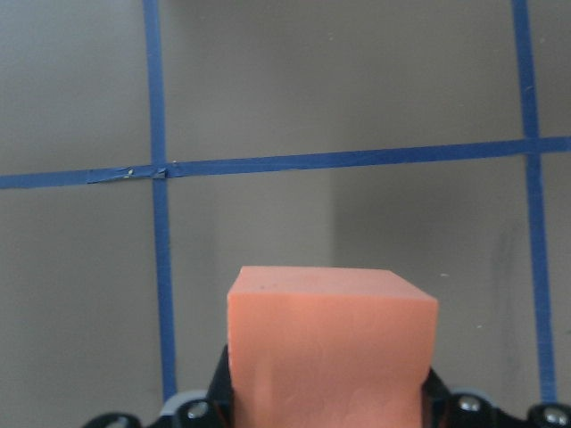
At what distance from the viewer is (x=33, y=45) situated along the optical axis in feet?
0.938

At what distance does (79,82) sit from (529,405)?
364 millimetres

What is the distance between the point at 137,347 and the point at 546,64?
32.3cm

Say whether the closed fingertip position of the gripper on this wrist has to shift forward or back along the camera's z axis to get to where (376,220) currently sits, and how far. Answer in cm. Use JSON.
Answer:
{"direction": "forward", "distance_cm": 10.8}

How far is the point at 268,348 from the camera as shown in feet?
0.398

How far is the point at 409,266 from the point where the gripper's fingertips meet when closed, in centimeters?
12.8

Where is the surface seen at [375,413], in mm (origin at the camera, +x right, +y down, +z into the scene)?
(27, 59, 124)

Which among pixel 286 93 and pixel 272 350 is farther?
pixel 286 93

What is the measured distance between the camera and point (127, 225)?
0.280 m

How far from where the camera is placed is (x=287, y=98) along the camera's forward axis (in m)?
0.273

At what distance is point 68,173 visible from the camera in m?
0.283

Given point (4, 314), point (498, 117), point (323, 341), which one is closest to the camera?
point (323, 341)

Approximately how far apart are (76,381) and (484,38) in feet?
1.158

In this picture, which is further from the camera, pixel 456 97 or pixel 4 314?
pixel 4 314

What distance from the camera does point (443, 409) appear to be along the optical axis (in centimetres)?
11.1

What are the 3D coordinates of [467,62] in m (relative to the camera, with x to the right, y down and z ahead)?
(0.116, -0.098, 0.265)

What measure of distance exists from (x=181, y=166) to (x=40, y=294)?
0.434ft

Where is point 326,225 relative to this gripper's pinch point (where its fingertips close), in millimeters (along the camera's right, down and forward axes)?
(14, -51, 110)

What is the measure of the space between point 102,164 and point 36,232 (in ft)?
0.217

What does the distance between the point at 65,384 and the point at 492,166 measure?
0.319 meters

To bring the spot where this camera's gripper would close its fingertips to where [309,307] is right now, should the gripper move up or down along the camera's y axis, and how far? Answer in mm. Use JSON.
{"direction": "up", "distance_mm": 31}

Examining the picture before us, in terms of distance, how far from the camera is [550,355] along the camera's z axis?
0.260 meters

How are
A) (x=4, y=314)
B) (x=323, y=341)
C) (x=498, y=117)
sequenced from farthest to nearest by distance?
1. (x=4, y=314)
2. (x=498, y=117)
3. (x=323, y=341)

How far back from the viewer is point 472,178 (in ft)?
0.867

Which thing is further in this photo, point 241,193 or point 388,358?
point 241,193

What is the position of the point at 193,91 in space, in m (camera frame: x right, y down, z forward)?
(-0.063, -0.083, 0.277)

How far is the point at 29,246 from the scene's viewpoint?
0.935 ft
